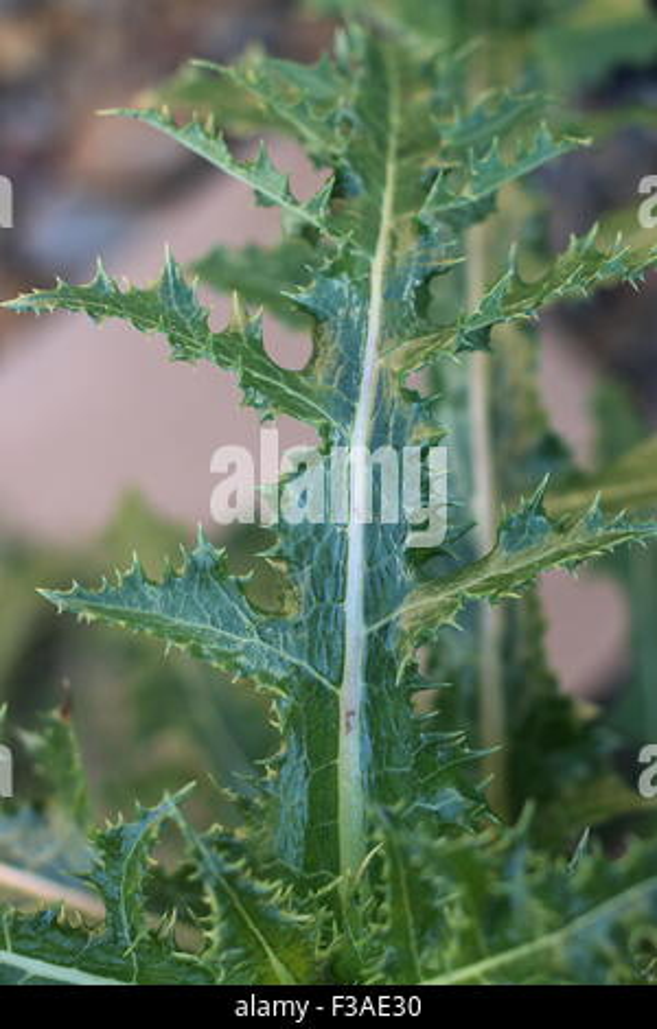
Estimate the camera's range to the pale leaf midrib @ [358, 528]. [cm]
about 36.7 centimetres
